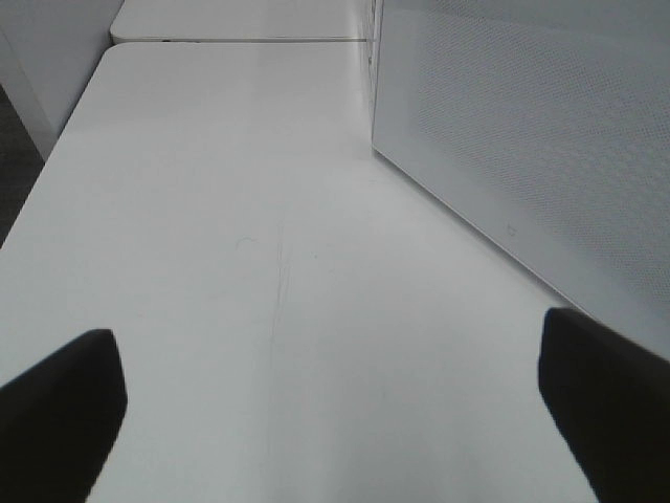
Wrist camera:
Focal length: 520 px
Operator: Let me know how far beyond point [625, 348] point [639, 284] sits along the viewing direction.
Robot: 25.9 centimetres
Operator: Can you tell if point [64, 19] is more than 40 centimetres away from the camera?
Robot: yes
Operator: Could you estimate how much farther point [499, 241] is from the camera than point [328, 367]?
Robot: 6.8 centimetres
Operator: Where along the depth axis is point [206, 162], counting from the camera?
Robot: 54.4 centimetres
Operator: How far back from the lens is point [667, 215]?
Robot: 31.6 centimetres
